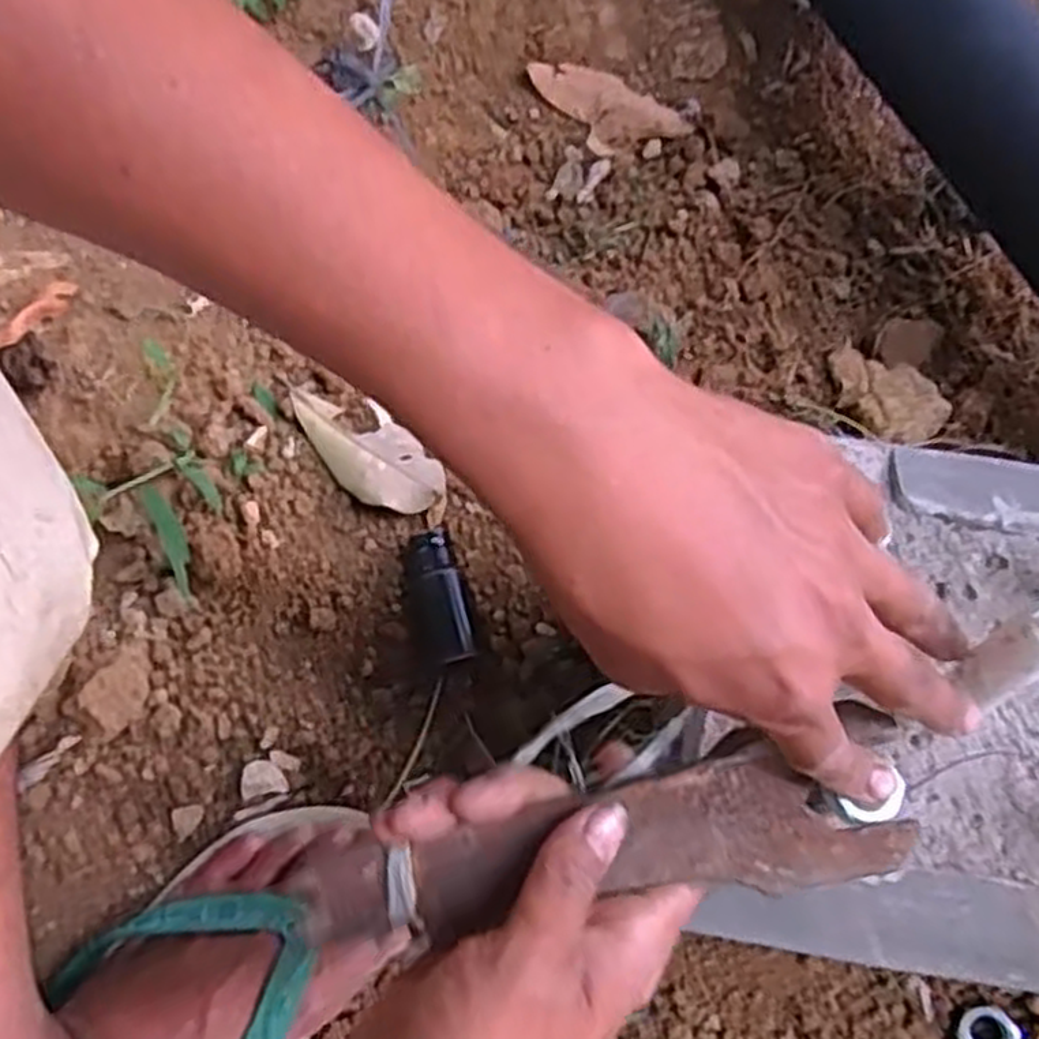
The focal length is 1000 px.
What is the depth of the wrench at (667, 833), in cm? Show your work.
Opposite edges: (307, 914), (907, 821)
Real size parallel to the image plane ≈ 20.7 cm
Size in the image = √((907 - 307)² + (914 - 821)²) = 607 px
Depth = focal length × real size / size in the image = 1000 × 20.7 / 607 = 34.1 cm
